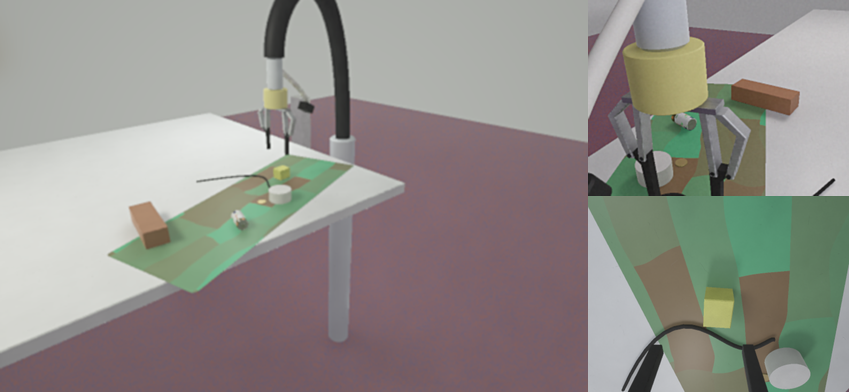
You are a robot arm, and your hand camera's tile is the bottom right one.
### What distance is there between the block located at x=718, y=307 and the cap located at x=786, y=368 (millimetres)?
135

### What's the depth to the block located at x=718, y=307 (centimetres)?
16.9

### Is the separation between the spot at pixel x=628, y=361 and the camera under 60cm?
yep

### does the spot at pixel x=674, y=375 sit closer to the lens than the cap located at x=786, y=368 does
nope

